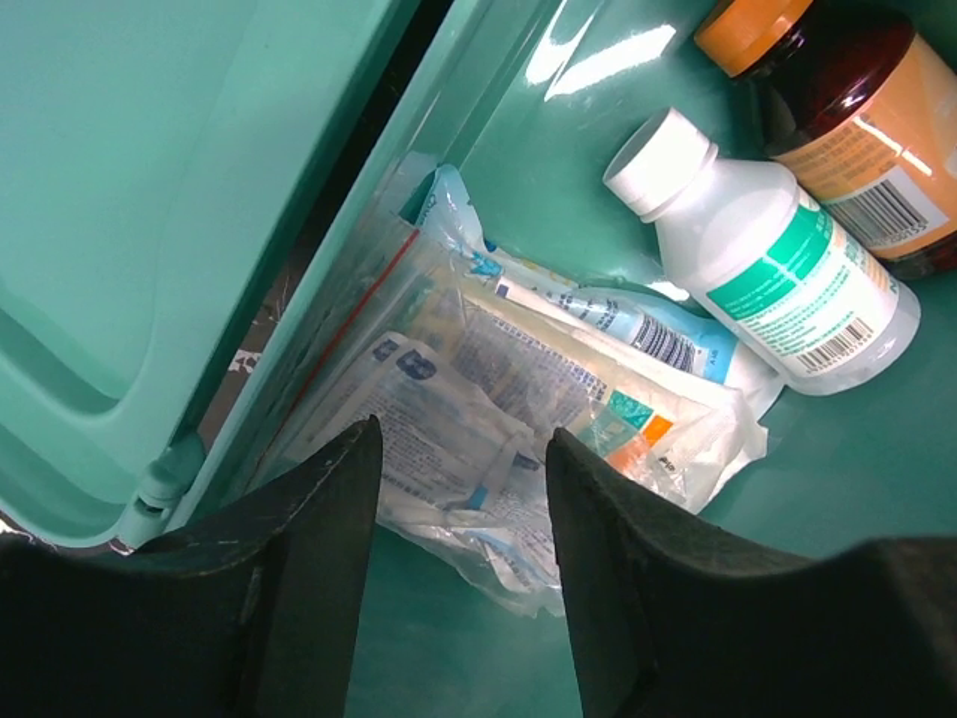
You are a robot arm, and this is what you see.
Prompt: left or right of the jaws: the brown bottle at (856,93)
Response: right

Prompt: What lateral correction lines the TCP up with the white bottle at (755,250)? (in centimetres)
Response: 8.2 right

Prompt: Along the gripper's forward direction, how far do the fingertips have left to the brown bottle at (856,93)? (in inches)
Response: 2.7

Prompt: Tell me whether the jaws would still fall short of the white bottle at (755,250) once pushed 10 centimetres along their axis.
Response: No.

